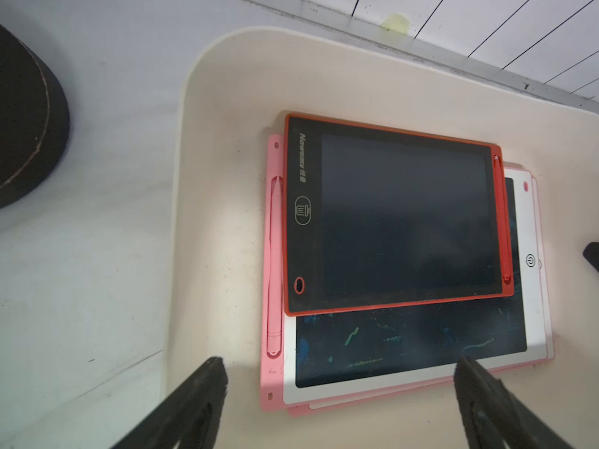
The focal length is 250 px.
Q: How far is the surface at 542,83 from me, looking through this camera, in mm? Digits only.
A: 297
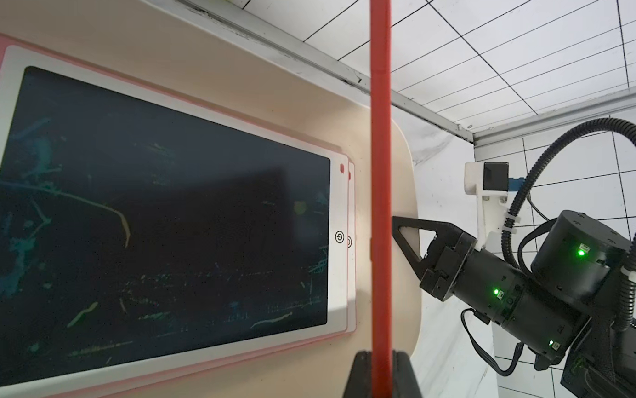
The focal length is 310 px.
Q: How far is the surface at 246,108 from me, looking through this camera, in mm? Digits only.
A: 298
